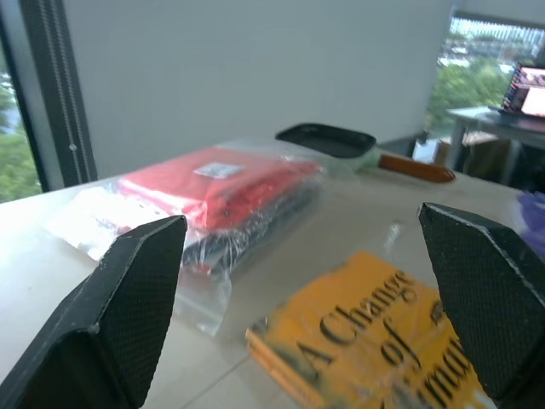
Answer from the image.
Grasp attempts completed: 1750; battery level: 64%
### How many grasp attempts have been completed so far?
1750 grasp attempts

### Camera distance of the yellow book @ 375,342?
About 0.229 meters from the camera.

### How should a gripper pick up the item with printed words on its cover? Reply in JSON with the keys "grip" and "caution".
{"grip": "Hold it firmly by opposite edges, keeping it closed", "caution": "Avoid bending the cover or pages, and watch for slipping on the glossy surface"}

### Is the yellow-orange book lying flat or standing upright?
Lying flat

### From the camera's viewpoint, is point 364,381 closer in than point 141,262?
nope

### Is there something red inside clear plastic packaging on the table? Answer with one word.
Yes

